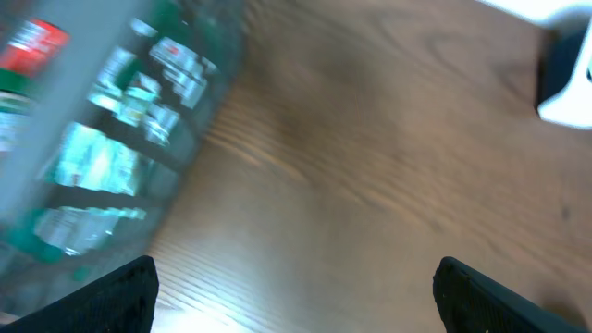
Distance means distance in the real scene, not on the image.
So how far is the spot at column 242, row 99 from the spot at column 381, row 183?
Around 207mm.
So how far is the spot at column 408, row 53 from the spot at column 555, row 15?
Around 228mm.
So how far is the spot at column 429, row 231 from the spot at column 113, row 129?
Around 379mm.
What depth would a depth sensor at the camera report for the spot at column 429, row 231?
Around 379mm.
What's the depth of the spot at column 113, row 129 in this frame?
Around 294mm.
